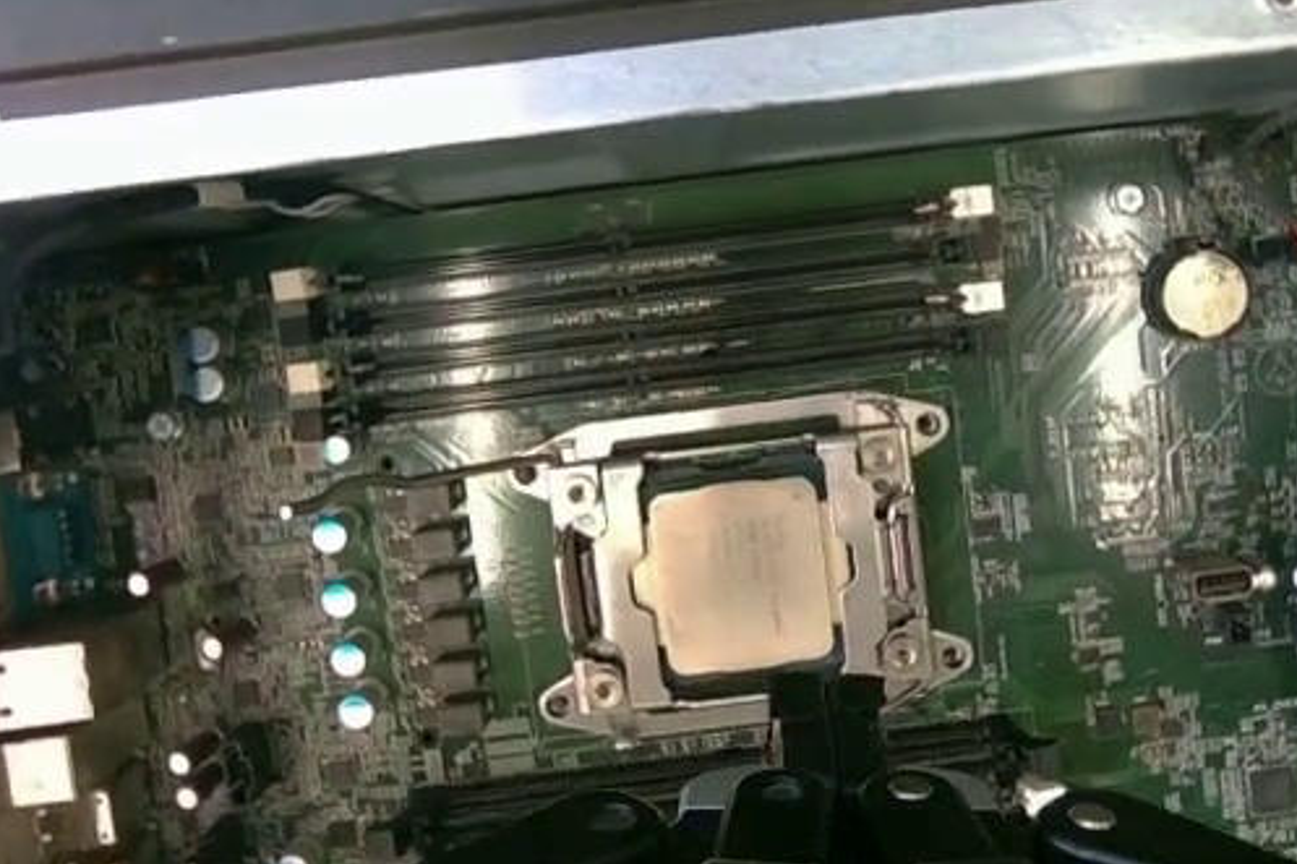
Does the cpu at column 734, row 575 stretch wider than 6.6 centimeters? no
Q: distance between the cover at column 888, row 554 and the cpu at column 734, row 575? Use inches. 1.4
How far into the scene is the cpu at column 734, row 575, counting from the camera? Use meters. 0.235
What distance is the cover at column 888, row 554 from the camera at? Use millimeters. 238
